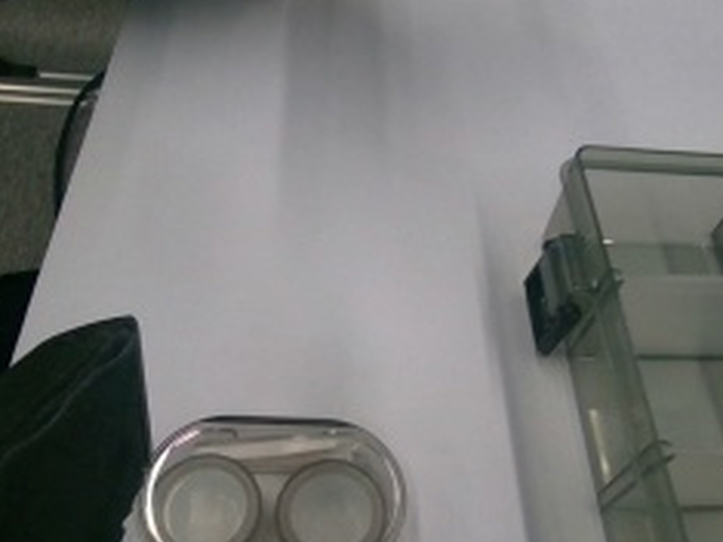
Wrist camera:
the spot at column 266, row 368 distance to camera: 20 centimeters
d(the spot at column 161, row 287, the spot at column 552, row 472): 13 centimeters
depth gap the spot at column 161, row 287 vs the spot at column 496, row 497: 3 centimeters
